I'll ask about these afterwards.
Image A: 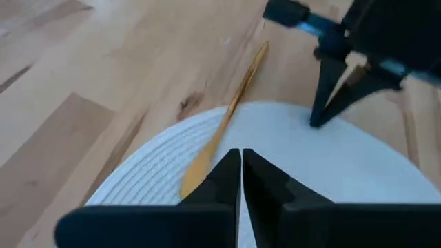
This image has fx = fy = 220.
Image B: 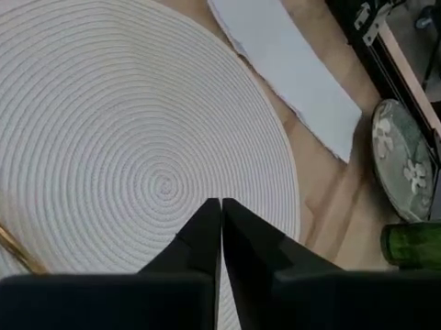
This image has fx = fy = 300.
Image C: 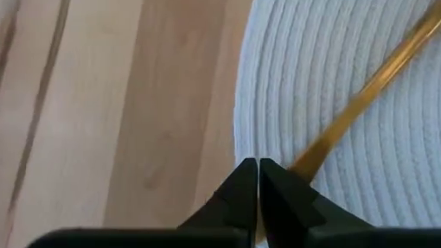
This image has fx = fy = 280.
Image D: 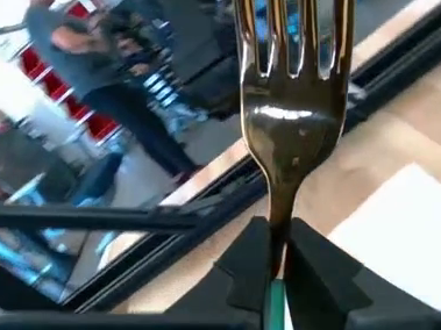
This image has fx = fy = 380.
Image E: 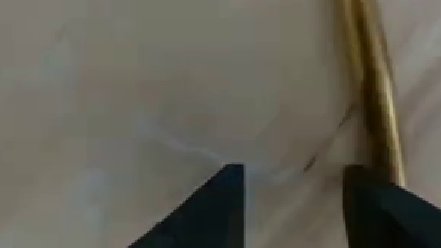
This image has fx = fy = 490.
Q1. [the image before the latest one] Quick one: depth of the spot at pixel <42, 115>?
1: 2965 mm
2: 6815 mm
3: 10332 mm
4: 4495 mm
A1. 1

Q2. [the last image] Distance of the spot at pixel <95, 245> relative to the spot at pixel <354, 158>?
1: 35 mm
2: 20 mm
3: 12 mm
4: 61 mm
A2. 4

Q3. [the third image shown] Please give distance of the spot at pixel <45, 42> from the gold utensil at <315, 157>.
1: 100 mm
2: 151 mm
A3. 2

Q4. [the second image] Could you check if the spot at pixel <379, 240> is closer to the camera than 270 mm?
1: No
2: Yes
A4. 1

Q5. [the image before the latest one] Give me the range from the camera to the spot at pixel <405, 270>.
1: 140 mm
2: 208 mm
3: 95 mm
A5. 2

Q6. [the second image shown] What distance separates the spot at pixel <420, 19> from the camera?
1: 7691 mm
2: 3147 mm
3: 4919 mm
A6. 2

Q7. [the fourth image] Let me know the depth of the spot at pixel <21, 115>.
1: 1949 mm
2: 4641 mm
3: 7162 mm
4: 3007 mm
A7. 4

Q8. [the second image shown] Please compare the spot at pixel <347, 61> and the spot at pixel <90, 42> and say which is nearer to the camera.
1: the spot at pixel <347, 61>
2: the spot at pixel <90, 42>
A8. 2

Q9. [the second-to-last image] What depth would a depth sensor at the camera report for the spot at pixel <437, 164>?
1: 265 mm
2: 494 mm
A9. 1

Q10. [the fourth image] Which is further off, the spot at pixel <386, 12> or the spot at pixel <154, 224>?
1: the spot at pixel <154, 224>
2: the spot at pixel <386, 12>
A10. 2

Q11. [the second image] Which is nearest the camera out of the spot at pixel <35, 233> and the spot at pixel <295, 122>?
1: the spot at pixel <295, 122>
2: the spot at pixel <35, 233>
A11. 2

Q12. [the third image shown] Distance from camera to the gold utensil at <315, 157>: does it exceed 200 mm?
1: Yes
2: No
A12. 2

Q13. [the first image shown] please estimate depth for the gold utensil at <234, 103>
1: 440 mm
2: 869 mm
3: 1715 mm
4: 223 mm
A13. 4

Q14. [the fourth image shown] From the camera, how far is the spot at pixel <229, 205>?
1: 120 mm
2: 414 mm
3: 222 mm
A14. 2

